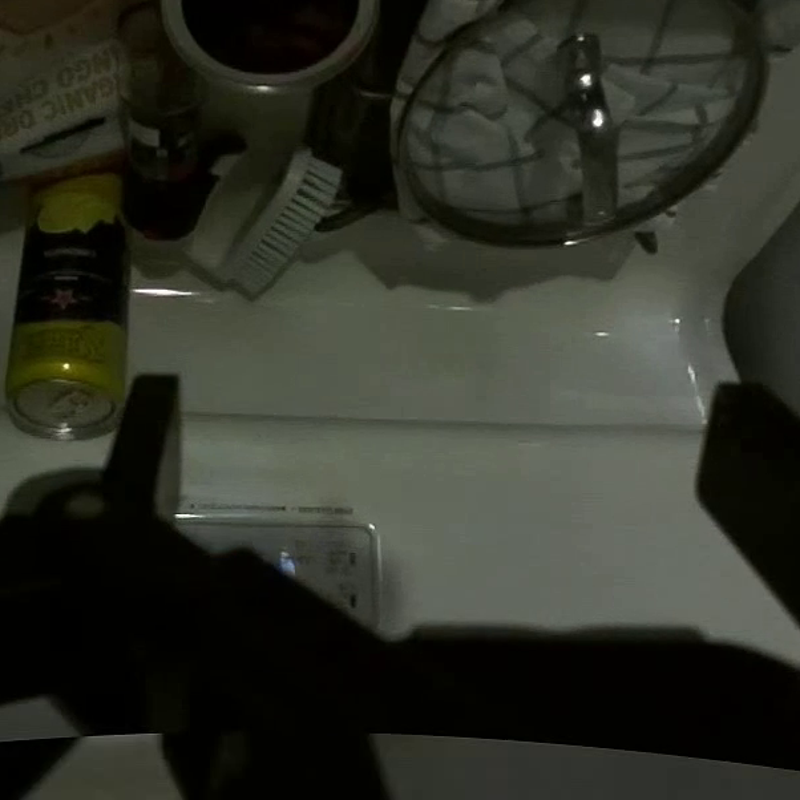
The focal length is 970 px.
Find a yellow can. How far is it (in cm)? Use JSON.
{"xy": [69, 327], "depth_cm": 46.3}
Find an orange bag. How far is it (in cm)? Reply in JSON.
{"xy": [27, 3], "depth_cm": 38.6}
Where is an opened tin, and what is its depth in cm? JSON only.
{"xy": [266, 83], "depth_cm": 41.2}
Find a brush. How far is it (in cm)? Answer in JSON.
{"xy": [279, 222], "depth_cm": 52.0}
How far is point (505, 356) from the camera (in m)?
0.611
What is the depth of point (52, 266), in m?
0.482
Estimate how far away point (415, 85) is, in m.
0.429
